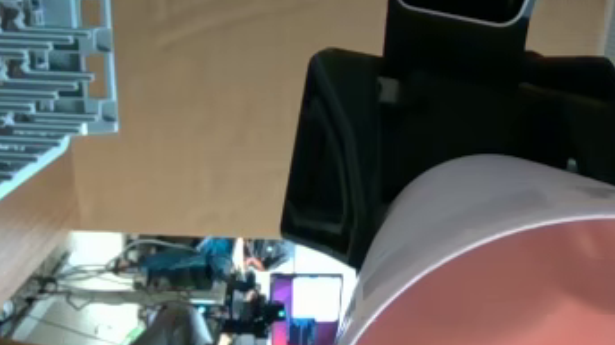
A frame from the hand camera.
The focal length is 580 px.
Give me the depth of the surface at (59, 83). Answer in cm. Answer in a sentence.
Answer:
The camera is 72.6 cm from the surface at (59, 83).
For the log: distance between the surface at (59, 83) and the surface at (176, 63) (cm)? Answer in a sentence.
Answer:
It's about 17.2 cm.
What distance separates the surface at (290, 299) from the camera (cm)? Tell me briefly.
Answer:
268.4 cm, roughly.
Camera-to-surface at (176, 63) range (cm)? Tell me briefly.
Answer:
Maybe 84.3 cm.
For this image, determine the depth of the surface at (15, 220). Answer in cm. Tell me briefly.
Answer:
Depth: 72.9 cm.
